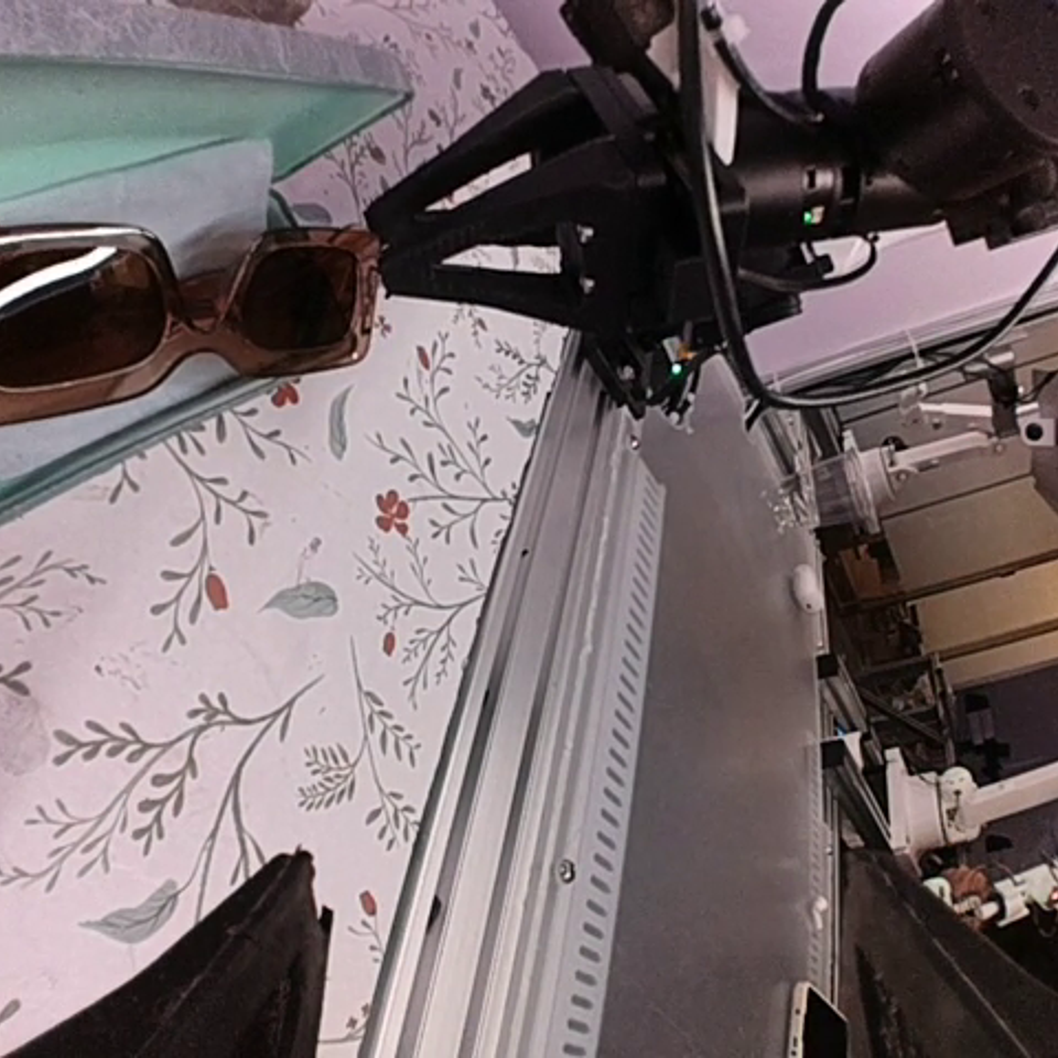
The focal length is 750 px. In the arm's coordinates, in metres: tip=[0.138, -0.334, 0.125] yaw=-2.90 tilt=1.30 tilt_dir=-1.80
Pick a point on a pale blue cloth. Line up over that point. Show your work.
Pale blue cloth: pixel (201, 199)
Where the gripper would land: (150, 879)
Gap right in the image ≈ -0.060 m (as if seen from straight overhead; perspective puts the point's pixel right of the landing spot)
Gap up in the image ≈ 0.173 m
Image right, in the arm's axes = (cos(yaw), sin(yaw)) = (cos(-2.90), sin(-2.90)) = (-0.971, -0.239)
Image up, in the arm's axes = (-sin(yaw), cos(yaw)) = (0.239, -0.971)
Move = gap right × image right + gap up × image up = -0.060 × (-0.971, -0.239) + 0.173 × (0.239, -0.971) = (0.100, -0.154) m
New position = tip + move = (0.138, -0.334) + (0.100, -0.154) = (0.238, -0.488) m
Distance to move = √(0.100² + (-0.154)²) = 0.184 m
Lined up already (within 0.02 m)? 0.184 ≥ 0.02, so no
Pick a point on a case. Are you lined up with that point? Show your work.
Case: pixel (9, 126)
Where the gripper would land: (150, 879)
Gap right in the image ≈ -0.115 m
Gap up in the image ≈ 0.124 m
Image right, in the arm's axes = (cos(yaw), sin(yaw)) = (cos(-2.90), sin(-2.90)) = (-0.971, -0.239)
Image up, in the arm's axes = (-sin(yaw), cos(yaw)) = (0.239, -0.971)
Move = gap right × image right + gap up × image up = -0.115 × (-0.971, -0.239) + 0.124 × (0.239, -0.971) = (0.141, -0.093) m
New position = tip + move = (0.138, -0.334) + (0.141, -0.093) = (0.279, -0.427) m
Distance to move = √(0.141² + (-0.093)²) = 0.169 m
Lined up (within 0.02 m)? 0.169 ≥ 0.02, so no
